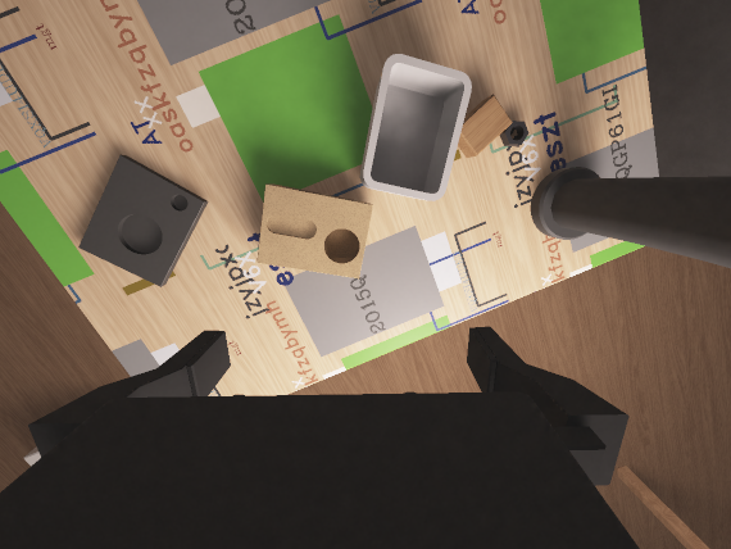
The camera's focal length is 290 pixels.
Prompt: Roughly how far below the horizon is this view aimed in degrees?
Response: 73°

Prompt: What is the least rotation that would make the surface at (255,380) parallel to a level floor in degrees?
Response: 0°

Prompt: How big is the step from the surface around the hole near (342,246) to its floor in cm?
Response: 2.6 centimeters

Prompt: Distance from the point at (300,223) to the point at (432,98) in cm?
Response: 20.7 centimeters

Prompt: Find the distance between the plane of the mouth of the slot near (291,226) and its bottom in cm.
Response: 0.4 centimeters

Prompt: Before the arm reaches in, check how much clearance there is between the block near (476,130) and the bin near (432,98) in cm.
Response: 0.6 centimeters

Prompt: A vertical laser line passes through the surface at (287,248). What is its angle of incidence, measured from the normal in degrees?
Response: 0°

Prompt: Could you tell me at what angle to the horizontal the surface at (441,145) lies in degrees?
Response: 90°

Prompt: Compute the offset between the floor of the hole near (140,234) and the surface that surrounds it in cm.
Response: 0.7 centimeters

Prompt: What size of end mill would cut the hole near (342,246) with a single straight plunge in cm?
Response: 4.0 centimeters

